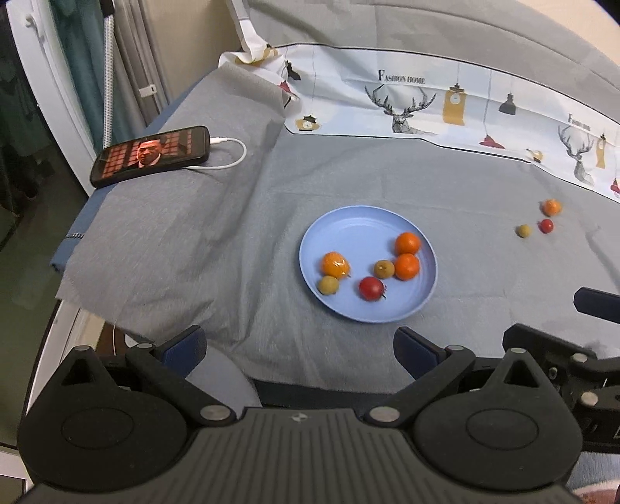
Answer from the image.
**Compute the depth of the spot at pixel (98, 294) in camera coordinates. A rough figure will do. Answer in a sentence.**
The spot at pixel (98, 294) is at a depth of 214 millimeters.

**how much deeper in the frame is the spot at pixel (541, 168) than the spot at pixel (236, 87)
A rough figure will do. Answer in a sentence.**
From the camera, the spot at pixel (541, 168) is more distant than the spot at pixel (236, 87) by 103 millimeters.

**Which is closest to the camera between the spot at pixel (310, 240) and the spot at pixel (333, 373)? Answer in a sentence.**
Of the spot at pixel (310, 240) and the spot at pixel (333, 373), the one in front from the camera's view is the spot at pixel (333, 373).

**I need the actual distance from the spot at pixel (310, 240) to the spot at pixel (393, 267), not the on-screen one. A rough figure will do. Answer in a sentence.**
The straight-line distance between the spot at pixel (310, 240) and the spot at pixel (393, 267) is 122 millimeters.

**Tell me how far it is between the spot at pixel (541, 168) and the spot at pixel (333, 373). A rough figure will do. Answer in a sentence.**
The actual distance between the spot at pixel (541, 168) and the spot at pixel (333, 373) is close to 710 millimeters.

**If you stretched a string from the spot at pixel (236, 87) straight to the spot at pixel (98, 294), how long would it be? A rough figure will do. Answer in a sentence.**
The direct distance between the spot at pixel (236, 87) and the spot at pixel (98, 294) works out to 389 millimeters.

